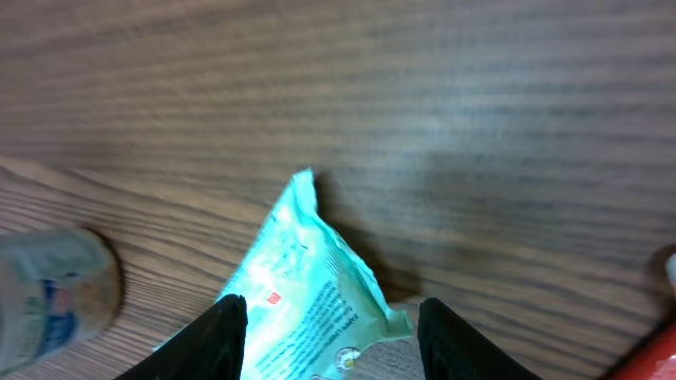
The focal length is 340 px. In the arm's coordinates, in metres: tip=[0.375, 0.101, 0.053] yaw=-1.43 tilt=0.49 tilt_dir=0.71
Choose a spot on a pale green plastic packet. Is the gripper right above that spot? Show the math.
Pale green plastic packet: at (322, 316)
Spot straight below the gripper: (359, 280)
Error right in the picture ≈ -0.013 m
Error up in the picture ≈ -0.013 m
Picture right, in the arm's axes = (cos(yaw), sin(yaw)) = (cos(-1.43), sin(-1.43)) = (0.140, -0.990)
Picture up, in the arm's axes = (-sin(yaw), cos(yaw)) = (0.990, 0.140)
Move = error right × picture right + error up × picture up = -0.013 × (0.140, -0.990) + (-0.013) × (0.990, 0.140) = (-0.015, 0.011) m
Target = tip + move = (0.375, 0.101) + (-0.015, 0.011) = (0.360, 0.112) m
Distance to move = √((-0.015)² + 0.011²) = 0.019 m
Lined up (within 0.02 m)? 0.019 < 0.02, so yes
